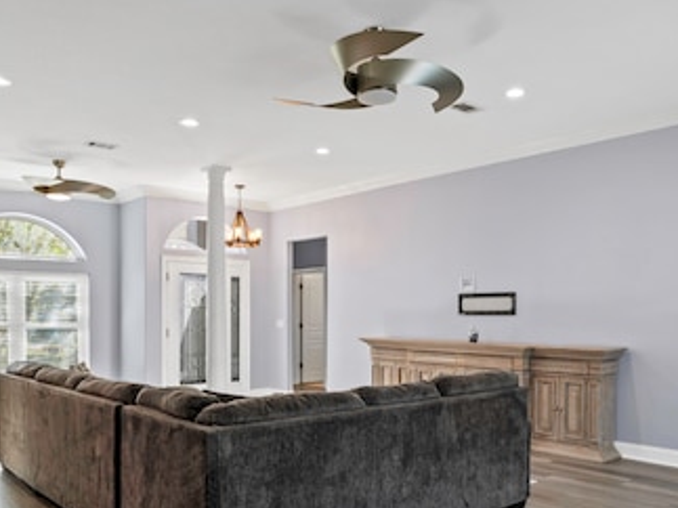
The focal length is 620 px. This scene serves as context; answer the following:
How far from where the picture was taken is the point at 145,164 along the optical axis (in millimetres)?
7203

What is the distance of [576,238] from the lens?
228 inches

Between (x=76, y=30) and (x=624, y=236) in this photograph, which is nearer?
(x=76, y=30)

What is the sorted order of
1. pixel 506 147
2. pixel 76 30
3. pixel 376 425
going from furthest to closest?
1. pixel 506 147
2. pixel 76 30
3. pixel 376 425

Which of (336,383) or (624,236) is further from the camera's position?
(336,383)

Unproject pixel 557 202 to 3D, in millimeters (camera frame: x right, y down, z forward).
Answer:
(2101, -474, 5967)

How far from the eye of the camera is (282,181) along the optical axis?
8.03 m

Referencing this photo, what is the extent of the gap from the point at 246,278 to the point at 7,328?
316cm

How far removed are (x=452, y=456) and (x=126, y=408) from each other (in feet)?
5.90

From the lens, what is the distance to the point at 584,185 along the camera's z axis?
18.9ft

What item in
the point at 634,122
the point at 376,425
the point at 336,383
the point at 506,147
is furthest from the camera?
the point at 336,383

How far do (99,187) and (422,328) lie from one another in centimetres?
379

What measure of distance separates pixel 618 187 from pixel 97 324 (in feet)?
22.1

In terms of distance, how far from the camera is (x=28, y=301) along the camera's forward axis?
8218mm

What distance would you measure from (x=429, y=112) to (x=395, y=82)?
198 cm

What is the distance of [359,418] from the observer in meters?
3.03

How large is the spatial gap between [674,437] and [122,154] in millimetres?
5925

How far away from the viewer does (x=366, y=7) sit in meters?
3.50

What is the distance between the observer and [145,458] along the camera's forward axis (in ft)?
9.67

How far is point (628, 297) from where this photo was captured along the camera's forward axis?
5.34 meters

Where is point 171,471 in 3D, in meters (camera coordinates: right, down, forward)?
(-0.75, 0.98, 2.74)

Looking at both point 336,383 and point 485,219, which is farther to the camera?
point 336,383

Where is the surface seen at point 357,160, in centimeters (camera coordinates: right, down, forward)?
(22, -99, 693)
